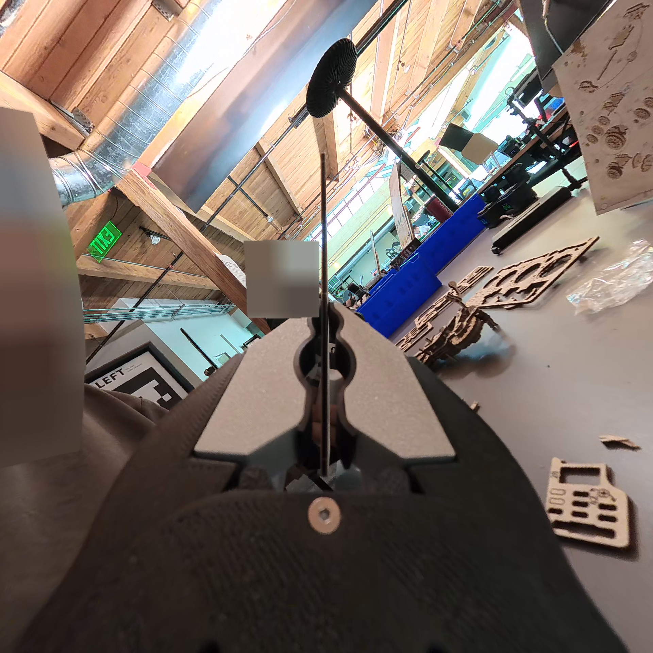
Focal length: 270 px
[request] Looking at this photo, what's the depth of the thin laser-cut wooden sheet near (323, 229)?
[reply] 15.4cm
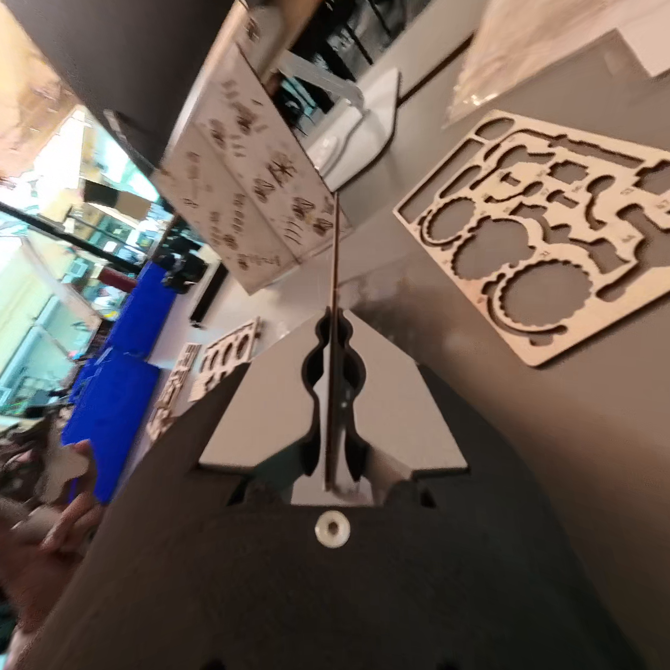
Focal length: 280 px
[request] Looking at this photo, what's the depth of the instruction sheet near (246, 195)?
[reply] 29.1cm
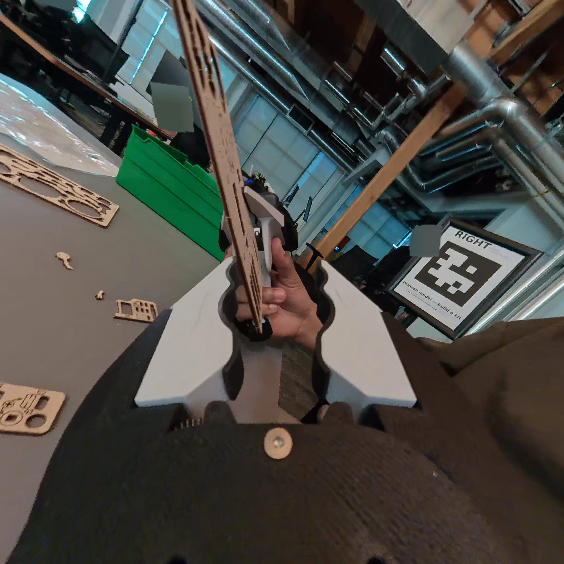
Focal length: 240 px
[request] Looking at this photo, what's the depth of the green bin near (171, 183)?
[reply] 42.1cm
